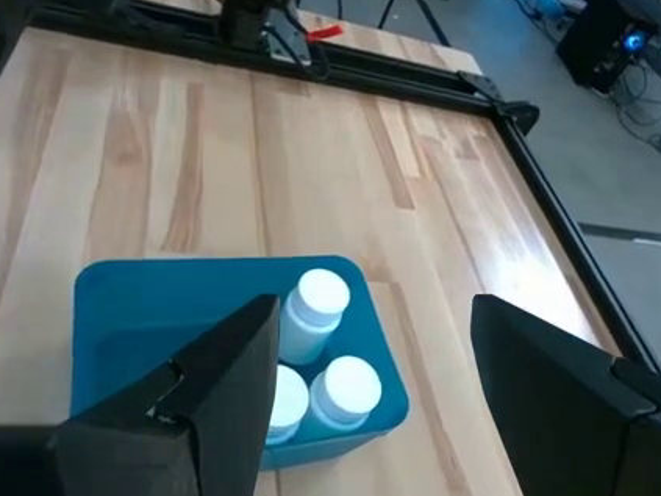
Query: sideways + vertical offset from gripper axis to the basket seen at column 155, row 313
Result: left by 13.7 centimetres / down by 11.6 centimetres
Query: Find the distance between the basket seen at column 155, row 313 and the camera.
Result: 34.7 centimetres
